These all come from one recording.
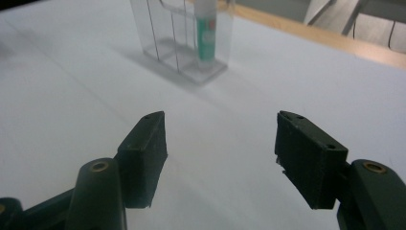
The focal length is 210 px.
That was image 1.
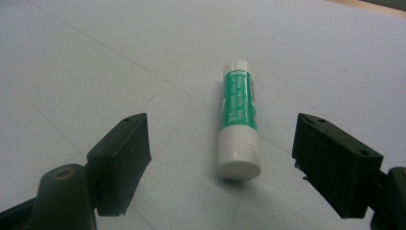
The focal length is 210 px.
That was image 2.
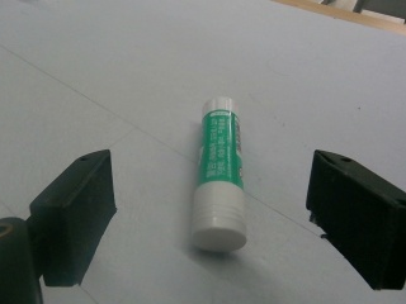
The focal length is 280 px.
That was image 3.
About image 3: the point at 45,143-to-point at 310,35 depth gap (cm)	13.5
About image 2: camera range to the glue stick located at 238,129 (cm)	13.0
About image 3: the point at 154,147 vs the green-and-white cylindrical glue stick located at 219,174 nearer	green-and-white cylindrical glue stick located at 219,174
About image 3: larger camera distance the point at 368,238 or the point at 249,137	point at 249,137
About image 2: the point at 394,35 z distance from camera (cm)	26.2
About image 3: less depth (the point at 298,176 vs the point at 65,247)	point at 65,247
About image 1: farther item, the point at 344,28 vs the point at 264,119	point at 344,28
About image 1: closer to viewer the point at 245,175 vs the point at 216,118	point at 245,175
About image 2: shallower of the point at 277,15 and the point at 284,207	point at 284,207
